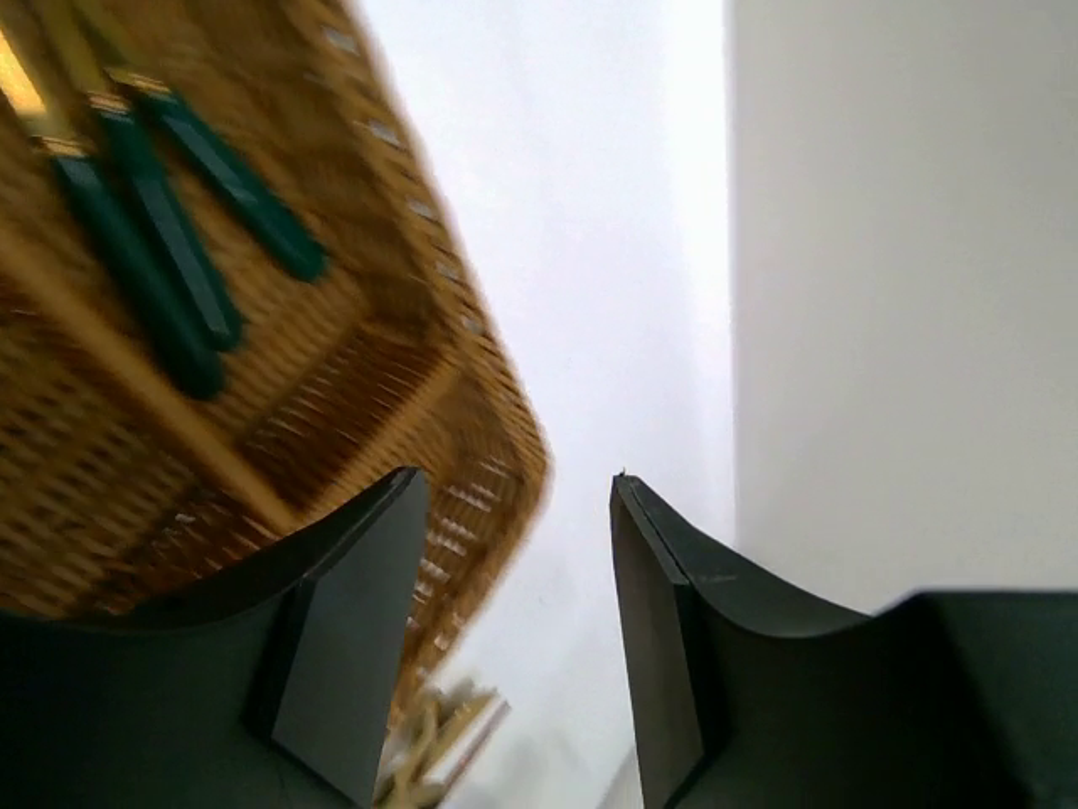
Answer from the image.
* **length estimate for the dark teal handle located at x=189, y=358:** 8.0 cm
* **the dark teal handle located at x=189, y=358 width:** 1.2 cm
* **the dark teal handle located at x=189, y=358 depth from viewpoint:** 20.8 cm
